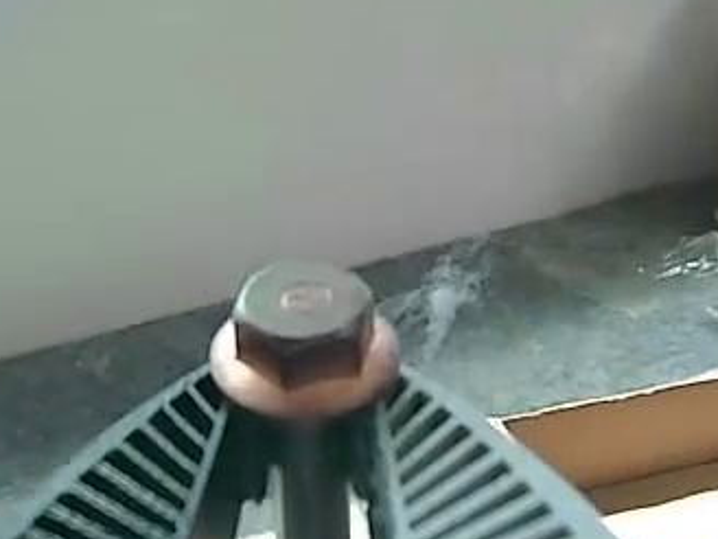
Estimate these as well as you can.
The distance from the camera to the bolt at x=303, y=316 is 0.112 metres.
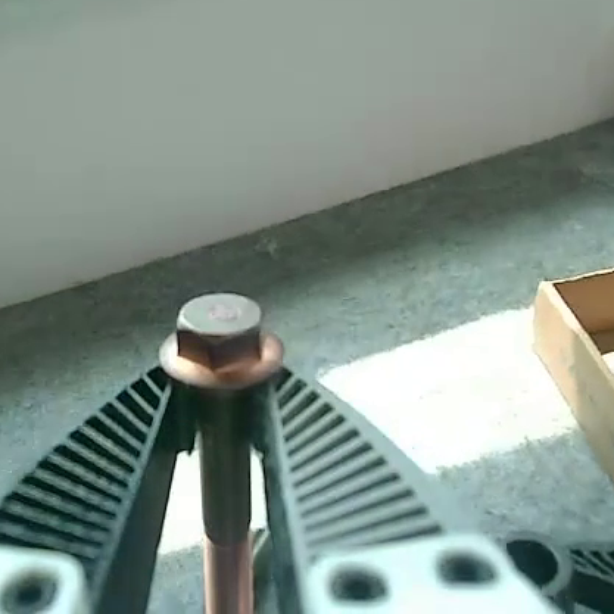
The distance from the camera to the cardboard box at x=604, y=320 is 0.401 metres.
